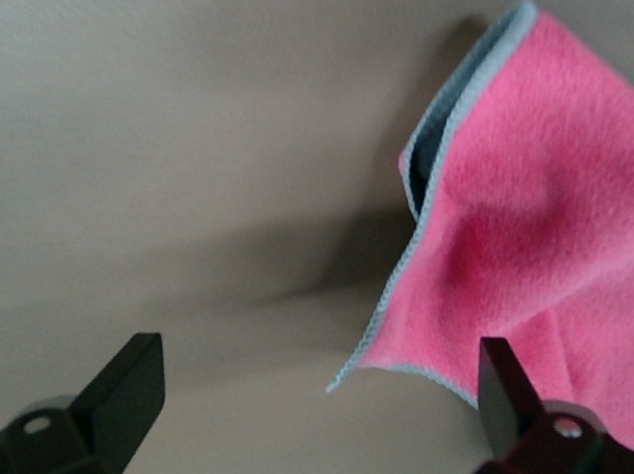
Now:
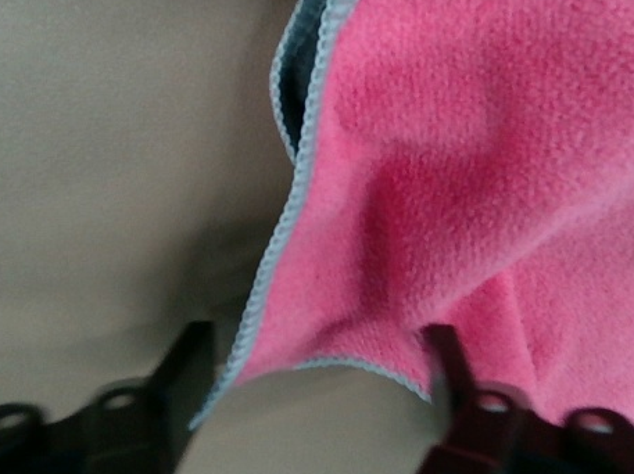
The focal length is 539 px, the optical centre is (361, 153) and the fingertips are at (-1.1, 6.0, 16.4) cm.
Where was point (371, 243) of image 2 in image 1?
[452, 277]
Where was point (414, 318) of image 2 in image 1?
[483, 336]
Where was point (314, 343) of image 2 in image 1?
[403, 351]
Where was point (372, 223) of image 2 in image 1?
[455, 263]
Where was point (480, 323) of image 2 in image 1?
[534, 349]
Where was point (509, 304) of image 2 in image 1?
[555, 337]
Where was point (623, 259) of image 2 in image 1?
out of view
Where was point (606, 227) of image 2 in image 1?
[632, 285]
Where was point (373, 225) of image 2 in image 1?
[456, 264]
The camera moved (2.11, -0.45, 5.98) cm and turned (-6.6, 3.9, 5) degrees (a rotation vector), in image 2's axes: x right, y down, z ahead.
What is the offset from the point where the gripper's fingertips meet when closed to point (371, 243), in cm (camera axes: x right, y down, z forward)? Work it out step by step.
In image 1: (452, 277)
Lens distortion: small
Without the rotation = (452, 277) rotated by (6.6, -3.9, -5) degrees = (421, 206)
Parallax in x = 421 - 371 = 50 px
Pixels from centre = 421 - 361 = 60 px
Depth = (focal length · move right - pixels from centre · move ahead) / parallax = (539 · 2.11 - 60 · 5.98) / 50 = (1137.29 - 358.8) / 50 = 778.49 / 50 = 15.6 cm
Right of the camera = (x - centre x) · depth / focal length = (371 - 361) · 15.6 / 539 = 0.3 cm
Down from the camera = (y - centre y) · depth / focal length = (243 - 153) · 15.6 / 539 = 2.6 cm
Offset = (right, down, depth) - fingertips = (0.3, 2.6, 15.6) - (-1.1, 6.0, 16.4) = (1.4, -3.4, -0.8) cm
Would the fingertips close on that exact spot? no
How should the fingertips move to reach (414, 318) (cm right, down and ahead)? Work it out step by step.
In image 1: (483, 336)
Lens distortion: small
Without the rotation = (483, 336) rotated by (6.6, -3.9, -5) degrees = (454, 258)
Parallax in y = 258 - 318 = -60 px
Pixels from centre = 258 - 153 = 105 px
Depth = (focal length · move down - pixels from centre · move ahead) / parallax = (539 · (-0.45) - 105 · 5.98) / (-60) = (-242.55 - 627.9) / (-60) = -870.45 / (-60) = 14.5 cm
Right of the camera = (x - centre x) · depth / focal length = (414 - 361) · 14.5 / 539 = 1.4 cm
Down from the camera = (y - centre y) · depth / focal length = (318 - 153) · 14.5 / 539 = 4.4 cm
Offset = (right, down, depth) - fingertips = (1.4, 4.4, 14.5) - (-1.1, 6.0, 16.4) = (2.5, -1.6, -1.9) cm
Would the fingertips close on that exact spot? maybe
